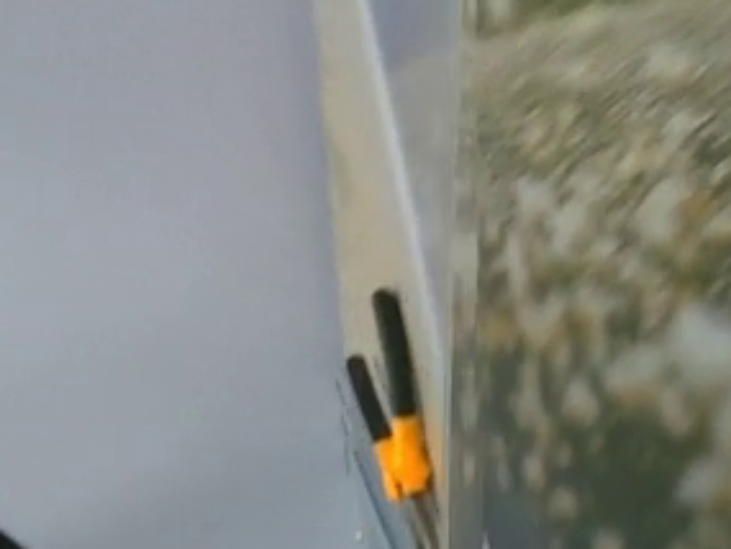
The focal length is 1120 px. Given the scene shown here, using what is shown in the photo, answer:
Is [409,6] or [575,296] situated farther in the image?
[409,6]

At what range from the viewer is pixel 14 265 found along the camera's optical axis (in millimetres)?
646

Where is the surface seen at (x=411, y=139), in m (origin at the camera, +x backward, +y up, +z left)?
(-0.426, 0.049, -0.018)

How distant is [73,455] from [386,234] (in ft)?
1.027

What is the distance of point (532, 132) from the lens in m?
0.297

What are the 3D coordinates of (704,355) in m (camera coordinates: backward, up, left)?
(-0.219, -0.016, -0.068)

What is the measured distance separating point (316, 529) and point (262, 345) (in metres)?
0.170

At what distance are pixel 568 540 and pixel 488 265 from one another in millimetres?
91

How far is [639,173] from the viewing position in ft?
0.775

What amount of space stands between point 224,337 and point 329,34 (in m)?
0.219

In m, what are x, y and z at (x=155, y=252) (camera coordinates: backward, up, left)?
(-0.663, 0.011, 0.120)

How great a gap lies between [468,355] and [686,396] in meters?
0.171

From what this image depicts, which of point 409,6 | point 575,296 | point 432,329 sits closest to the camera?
point 575,296

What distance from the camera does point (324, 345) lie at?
72.4 cm

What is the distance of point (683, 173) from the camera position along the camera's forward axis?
21.6 cm

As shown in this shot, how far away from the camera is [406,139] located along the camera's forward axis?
0.438 meters

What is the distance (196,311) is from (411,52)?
1.060ft

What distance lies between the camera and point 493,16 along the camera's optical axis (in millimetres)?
315

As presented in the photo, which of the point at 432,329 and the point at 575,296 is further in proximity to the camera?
the point at 432,329

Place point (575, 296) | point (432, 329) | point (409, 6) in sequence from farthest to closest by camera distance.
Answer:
point (432, 329), point (409, 6), point (575, 296)

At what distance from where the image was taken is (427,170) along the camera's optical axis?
1.367ft

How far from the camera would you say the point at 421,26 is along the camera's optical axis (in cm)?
38.9
